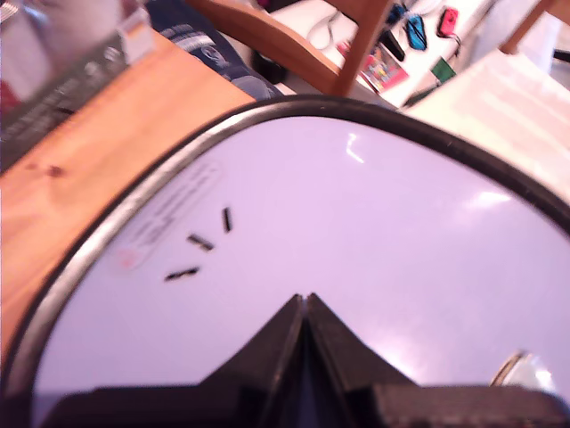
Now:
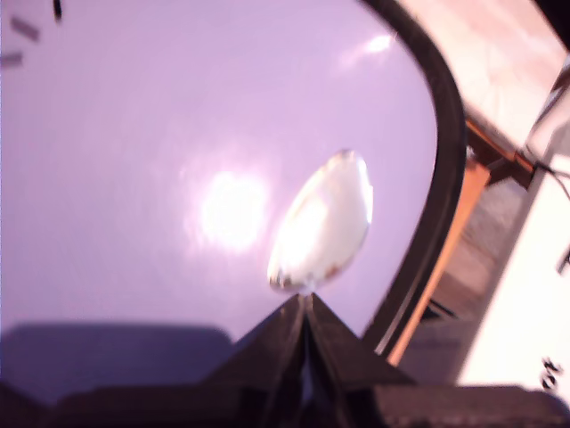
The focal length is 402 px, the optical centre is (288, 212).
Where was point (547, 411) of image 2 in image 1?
on the gripper
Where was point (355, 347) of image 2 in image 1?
on the gripper
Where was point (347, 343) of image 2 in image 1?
on the gripper
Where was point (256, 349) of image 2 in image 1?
on the gripper
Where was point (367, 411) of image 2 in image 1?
on the gripper
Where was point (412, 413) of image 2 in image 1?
on the gripper
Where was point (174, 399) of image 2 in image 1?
on the gripper
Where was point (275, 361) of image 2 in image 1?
on the gripper
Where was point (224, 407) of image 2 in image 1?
on the gripper
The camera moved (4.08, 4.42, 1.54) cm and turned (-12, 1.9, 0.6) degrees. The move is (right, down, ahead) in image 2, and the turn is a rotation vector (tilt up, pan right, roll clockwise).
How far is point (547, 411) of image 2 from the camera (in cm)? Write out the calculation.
Match in image 1: it moves with the camera, so can't triangulate
Depth ≈ 5.2 cm
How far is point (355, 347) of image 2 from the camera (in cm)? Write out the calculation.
Match in image 1: it moves with the camera, so can't triangulate
Depth ≈ 9.4 cm
